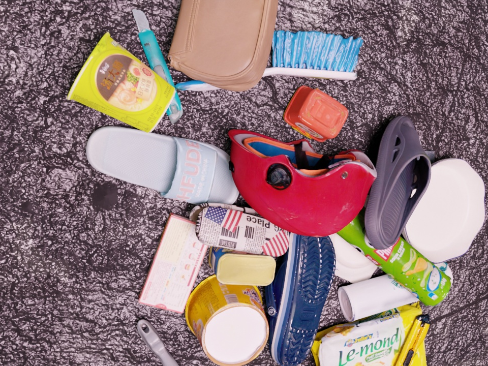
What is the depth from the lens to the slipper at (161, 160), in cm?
73.5
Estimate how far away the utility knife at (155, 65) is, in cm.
73.7
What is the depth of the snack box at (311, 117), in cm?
79.4
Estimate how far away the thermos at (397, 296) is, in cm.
90.1
